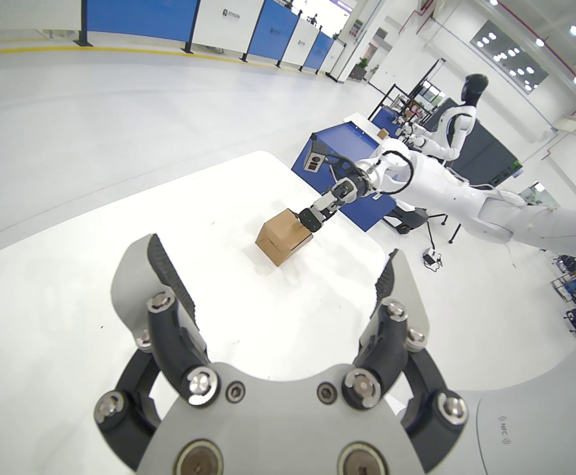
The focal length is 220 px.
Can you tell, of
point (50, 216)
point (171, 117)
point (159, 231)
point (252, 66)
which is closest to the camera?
point (159, 231)

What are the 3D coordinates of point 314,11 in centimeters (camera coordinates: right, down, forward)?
(72.6, -489.7, 424.1)

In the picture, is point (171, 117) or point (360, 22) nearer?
point (171, 117)

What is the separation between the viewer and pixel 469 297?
8.345 feet

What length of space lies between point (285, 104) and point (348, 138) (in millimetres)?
3134

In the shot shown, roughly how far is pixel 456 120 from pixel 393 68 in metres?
5.497

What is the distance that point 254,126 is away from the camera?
250.4cm

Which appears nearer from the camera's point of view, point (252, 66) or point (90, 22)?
point (90, 22)

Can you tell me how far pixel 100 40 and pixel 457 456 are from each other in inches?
156.29

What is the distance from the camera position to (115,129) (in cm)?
148.9

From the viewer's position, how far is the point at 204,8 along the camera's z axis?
2756mm

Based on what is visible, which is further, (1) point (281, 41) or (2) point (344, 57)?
(2) point (344, 57)

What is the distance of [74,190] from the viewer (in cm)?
109.5

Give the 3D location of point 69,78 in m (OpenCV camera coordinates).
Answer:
(-1.732, -1.353, 1.586)

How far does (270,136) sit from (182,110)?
98.6cm

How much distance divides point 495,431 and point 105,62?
3352 mm

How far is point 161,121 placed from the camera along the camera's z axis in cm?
177.3

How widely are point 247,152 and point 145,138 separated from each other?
88.0cm

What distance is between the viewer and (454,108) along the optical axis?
6.235 ft

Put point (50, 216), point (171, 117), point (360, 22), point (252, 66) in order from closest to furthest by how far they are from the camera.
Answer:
point (50, 216) → point (171, 117) → point (252, 66) → point (360, 22)

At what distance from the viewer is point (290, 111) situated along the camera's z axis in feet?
11.326

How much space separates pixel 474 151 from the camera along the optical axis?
153.32 inches

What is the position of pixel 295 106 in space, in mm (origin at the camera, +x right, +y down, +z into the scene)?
(282, -2421, 3763)
